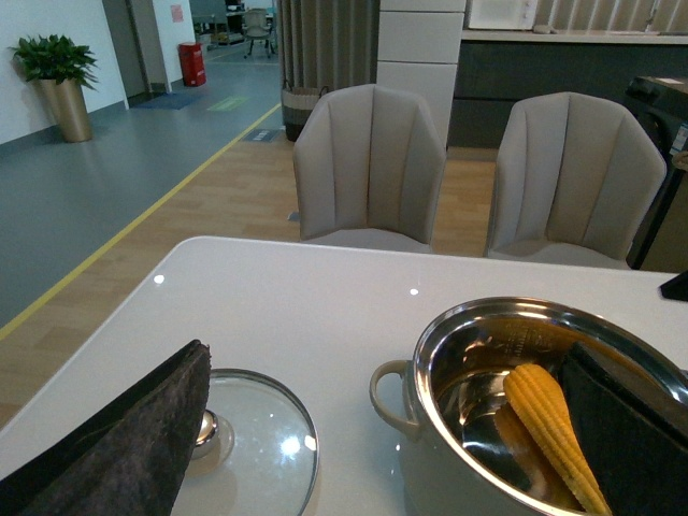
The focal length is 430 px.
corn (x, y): column 548, row 430
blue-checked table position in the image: Not in this picture.
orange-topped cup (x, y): Not in frame.
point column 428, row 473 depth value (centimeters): 34
